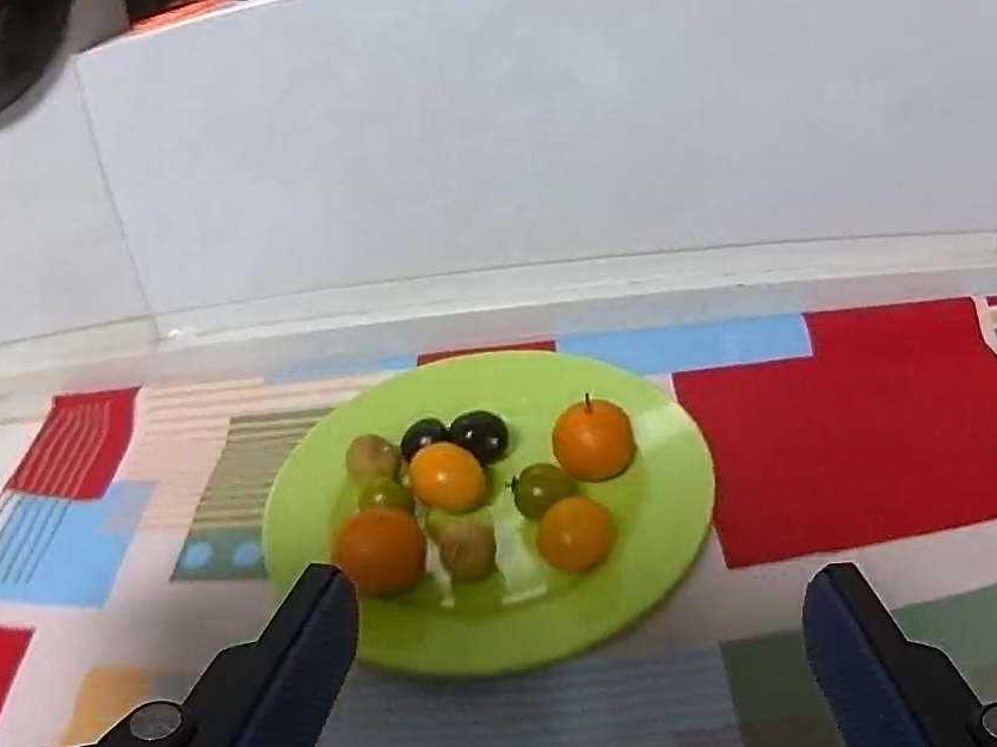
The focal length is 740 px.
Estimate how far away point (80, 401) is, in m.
0.434
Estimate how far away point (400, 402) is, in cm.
40.5
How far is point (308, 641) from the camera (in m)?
0.093
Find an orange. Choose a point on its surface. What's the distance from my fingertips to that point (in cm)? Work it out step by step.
Where the fingertips would meet: pixel (586, 573), depth ≈ 12.9 cm
Orange: pixel (579, 532), depth ≈ 30.0 cm
Ahead = object depth - fingertip depth = 30.0 - 12.9 = 17.1 cm
Right of the fingertips ≈ -0.2 cm
Down from the fingertips ≈ 3.0 cm
Total distance = √(ahead² + right² + down²) = √(17.1² + (-0.2)² + 3.0²) = 17.4 cm
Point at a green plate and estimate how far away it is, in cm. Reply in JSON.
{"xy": [519, 619], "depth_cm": 28.4}
